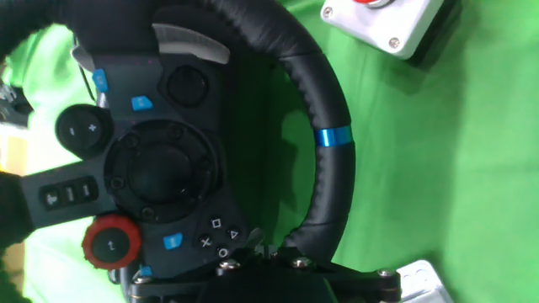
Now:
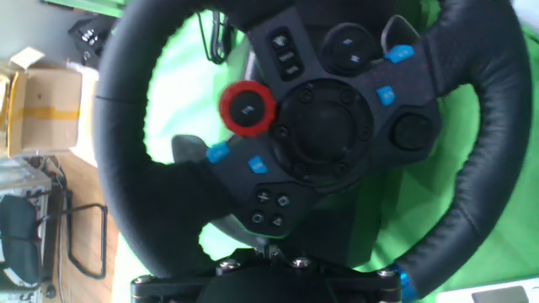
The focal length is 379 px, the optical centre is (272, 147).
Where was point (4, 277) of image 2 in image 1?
out of view
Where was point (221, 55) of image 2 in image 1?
hidden
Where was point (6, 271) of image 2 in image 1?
out of view
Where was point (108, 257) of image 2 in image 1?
out of view
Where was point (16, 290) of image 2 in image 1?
out of view
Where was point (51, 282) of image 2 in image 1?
out of view
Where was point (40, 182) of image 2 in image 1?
out of view
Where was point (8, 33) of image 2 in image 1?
out of view
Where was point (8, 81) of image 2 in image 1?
out of view
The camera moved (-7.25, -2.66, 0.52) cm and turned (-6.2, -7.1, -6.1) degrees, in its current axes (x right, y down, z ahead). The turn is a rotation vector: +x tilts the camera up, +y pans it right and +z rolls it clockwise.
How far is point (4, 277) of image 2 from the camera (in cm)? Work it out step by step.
Match in image 1: out of view, so can't triangulate
Depth by eye ≈ 265.3 cm
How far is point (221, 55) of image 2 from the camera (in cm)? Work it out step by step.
Match in image 1: hidden, so can't triangulate
Depth by eye ≈ 51.8 cm
